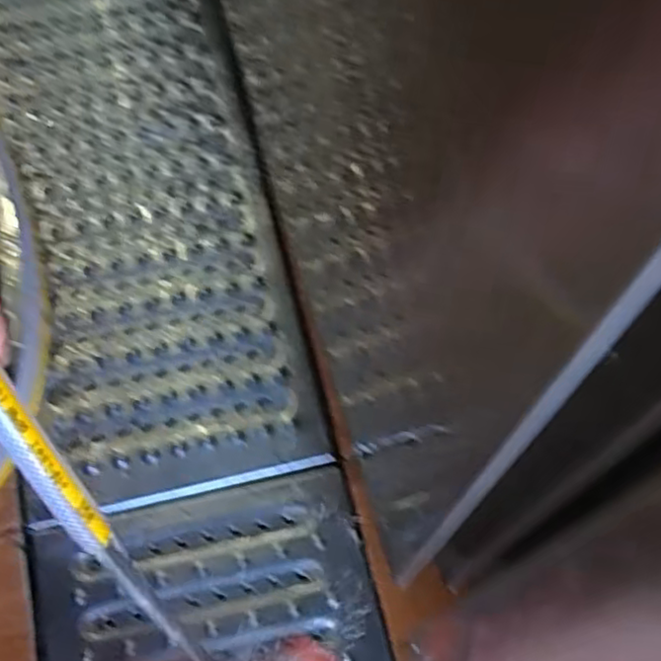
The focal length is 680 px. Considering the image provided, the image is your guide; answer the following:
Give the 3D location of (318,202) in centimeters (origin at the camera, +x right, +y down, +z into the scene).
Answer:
(-1.1, -10.9, 65.5)

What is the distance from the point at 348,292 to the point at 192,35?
32.8 centimetres

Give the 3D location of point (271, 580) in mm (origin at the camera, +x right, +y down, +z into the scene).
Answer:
(-46, 190, 492)

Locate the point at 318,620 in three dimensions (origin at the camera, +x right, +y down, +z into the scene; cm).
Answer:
(-0.9, 21.6, 47.6)

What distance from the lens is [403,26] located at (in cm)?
82.6

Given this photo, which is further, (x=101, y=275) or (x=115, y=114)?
(x=115, y=114)

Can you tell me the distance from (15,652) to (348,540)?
258 millimetres

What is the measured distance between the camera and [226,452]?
1.772ft

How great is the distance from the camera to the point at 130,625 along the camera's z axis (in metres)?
0.47

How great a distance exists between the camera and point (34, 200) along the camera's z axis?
65.1 centimetres

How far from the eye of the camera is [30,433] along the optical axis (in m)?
0.30

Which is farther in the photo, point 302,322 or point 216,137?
point 216,137

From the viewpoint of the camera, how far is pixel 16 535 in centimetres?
50.0

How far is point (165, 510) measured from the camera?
1.694 ft

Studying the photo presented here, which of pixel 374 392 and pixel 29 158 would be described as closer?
pixel 374 392

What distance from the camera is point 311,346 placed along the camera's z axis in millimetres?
592

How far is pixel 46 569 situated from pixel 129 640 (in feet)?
0.28

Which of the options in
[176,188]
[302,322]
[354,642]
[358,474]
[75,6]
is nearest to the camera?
[354,642]

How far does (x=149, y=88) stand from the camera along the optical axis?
0.72 meters

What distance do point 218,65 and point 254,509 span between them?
452 millimetres

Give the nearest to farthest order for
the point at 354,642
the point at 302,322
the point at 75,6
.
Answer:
the point at 354,642, the point at 302,322, the point at 75,6

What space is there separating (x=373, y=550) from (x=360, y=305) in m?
0.22
